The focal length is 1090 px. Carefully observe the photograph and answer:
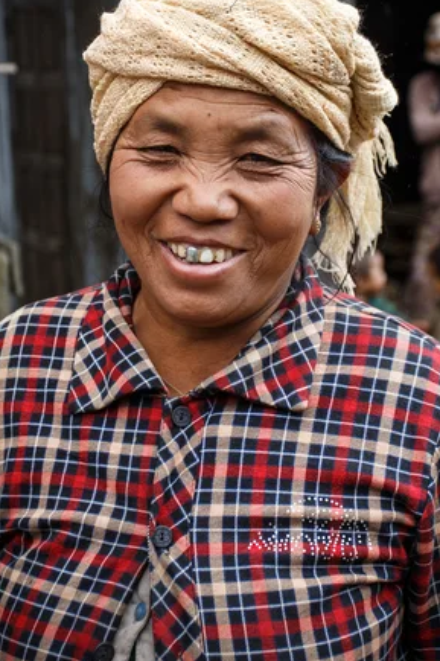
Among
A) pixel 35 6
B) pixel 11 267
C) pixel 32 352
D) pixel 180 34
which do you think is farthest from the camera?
pixel 35 6

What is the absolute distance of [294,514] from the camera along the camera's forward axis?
156 centimetres

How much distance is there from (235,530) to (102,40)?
0.74 meters

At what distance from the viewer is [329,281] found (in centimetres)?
203

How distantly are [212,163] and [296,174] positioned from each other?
13 cm

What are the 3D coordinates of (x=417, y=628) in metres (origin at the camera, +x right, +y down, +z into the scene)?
(0.31, 0.46, 1.70)

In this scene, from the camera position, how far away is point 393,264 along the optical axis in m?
9.21

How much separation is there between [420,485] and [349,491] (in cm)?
11

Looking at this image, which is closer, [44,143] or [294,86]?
[294,86]

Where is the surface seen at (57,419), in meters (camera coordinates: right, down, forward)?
(-0.26, 0.14, 1.71)

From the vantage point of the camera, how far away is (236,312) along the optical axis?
1.62 m

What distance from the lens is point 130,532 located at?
63.3 inches

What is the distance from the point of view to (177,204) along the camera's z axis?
5.07ft

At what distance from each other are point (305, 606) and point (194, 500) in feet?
0.72

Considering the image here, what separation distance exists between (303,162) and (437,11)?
8970 mm

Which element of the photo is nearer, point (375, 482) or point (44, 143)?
point (375, 482)

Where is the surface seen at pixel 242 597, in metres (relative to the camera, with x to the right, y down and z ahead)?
(0.03, 0.38, 1.54)

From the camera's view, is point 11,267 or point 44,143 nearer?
point 11,267

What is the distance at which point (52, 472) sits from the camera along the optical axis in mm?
1671

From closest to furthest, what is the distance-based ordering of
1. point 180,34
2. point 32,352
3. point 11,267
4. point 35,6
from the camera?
point 180,34 → point 32,352 → point 11,267 → point 35,6

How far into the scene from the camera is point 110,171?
1.66m

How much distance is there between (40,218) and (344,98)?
19.8ft

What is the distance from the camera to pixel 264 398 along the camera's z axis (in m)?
1.63
